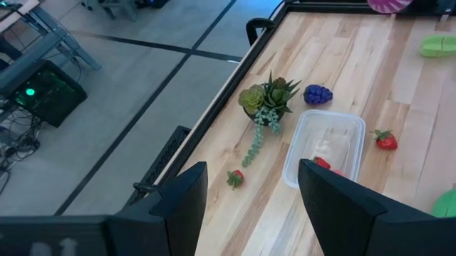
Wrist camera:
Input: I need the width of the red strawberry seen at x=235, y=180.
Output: 3.6 cm or so.
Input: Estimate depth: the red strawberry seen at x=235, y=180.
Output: It's roughly 47.8 cm from the lens.
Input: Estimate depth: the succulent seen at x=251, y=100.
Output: I'd say 51.3 cm.
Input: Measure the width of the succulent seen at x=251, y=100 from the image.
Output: Around 6.1 cm across.
